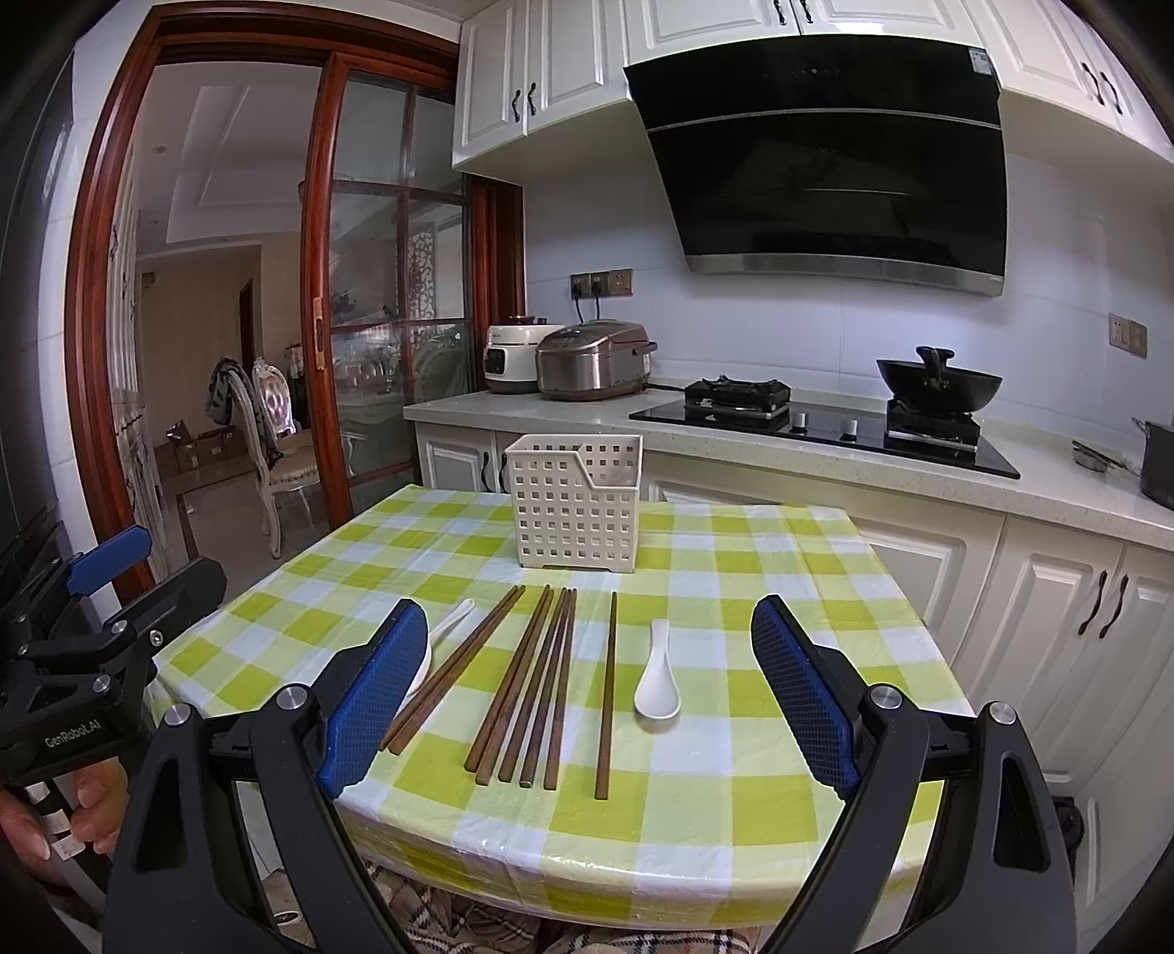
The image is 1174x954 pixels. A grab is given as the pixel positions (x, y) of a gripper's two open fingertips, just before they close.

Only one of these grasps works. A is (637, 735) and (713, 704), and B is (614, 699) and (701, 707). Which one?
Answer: B

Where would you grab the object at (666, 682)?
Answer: [[633, 671], [684, 676]]

